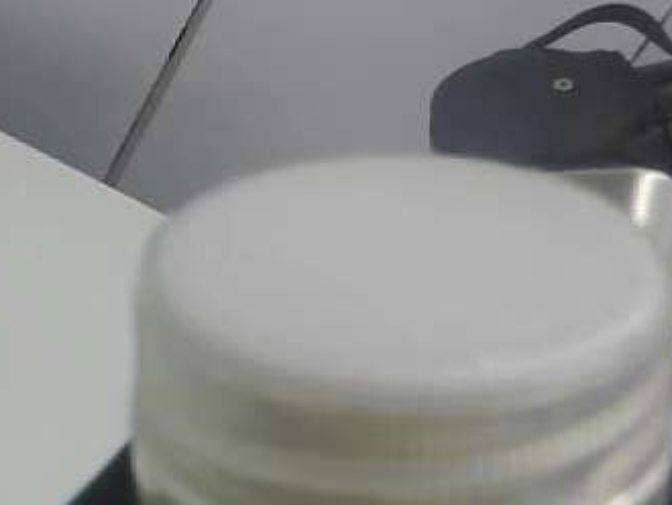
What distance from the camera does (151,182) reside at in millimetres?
841

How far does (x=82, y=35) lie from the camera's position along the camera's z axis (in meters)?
0.771

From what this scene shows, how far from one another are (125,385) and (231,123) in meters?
0.292

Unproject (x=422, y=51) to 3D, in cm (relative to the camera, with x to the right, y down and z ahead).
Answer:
(7.0, -16.2, 79.7)

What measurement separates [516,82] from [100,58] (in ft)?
1.971

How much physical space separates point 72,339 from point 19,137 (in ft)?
0.916

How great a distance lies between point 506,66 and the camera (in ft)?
0.788

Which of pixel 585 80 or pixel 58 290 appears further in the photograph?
pixel 58 290

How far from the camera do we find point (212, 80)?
79.7 centimetres

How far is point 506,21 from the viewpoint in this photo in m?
0.790

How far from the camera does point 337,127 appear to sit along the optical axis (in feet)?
2.701

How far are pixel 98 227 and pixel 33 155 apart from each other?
0.077 meters

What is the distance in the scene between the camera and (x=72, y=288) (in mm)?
631

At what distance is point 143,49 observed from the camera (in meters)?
0.780

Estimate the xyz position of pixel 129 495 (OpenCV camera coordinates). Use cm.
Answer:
(-1.8, 2.1, 9.0)

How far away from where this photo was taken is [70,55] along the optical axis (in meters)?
0.779

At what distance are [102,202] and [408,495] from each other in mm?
672

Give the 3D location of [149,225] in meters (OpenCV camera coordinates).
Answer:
(-0.134, -0.020, 0.726)

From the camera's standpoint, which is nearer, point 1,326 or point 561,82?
point 561,82
